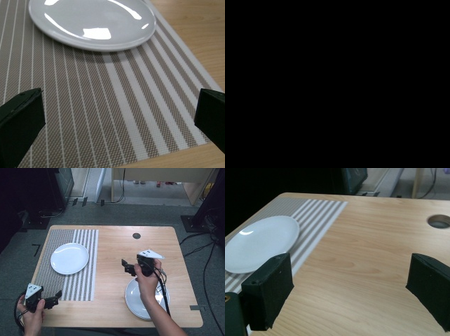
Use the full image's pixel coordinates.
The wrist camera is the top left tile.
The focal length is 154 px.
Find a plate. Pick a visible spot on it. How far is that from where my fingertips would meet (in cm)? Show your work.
Where the fingertips would meet: at (118, 94), depth ≈ 11.4 cm
Plate: at (93, 21), depth ≈ 25.2 cm
Forward = object depth - fingertip depth = 25.2 - 11.4 = 13.8 cm
Right of the fingertips ≈ -2.9 cm
Down from the fingertips ≈ -11.2 cm
Straight-line distance = sqrt(forward^2 + right^2 + down^2) = sqrt(13.8^2 + (-2.9)^2 + (-11.2)^2) = 18.0 cm
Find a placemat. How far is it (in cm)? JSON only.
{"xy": [97, 113], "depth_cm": 15.9}
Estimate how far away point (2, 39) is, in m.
0.20
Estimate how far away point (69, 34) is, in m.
0.22
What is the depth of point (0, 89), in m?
0.16
